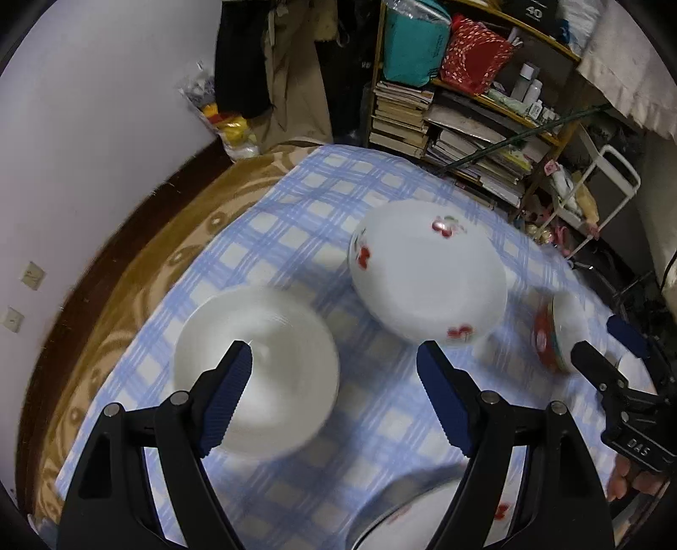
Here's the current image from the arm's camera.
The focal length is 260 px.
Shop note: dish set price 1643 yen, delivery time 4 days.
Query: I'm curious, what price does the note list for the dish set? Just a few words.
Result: 1643 yen
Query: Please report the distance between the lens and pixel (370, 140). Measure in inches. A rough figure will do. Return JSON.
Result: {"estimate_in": 36}
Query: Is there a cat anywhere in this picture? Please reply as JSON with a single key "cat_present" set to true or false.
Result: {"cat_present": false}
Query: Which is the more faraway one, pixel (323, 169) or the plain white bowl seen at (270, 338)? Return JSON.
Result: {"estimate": "pixel (323, 169)"}
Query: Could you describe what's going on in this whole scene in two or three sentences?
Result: A black two-fingered gripper hovers over a surface covered with a blue and white checked cloth, where white dishes are laid out, some with red decorations. Behind it are shelves packed with papers, bags and bottles, with clothes hanging nearby. A pale wall with two small outlets runs along the left side, and part of a hand shows at the lower right.
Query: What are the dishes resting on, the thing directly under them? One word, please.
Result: Cloth
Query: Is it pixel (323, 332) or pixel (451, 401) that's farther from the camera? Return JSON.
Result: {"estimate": "pixel (323, 332)"}
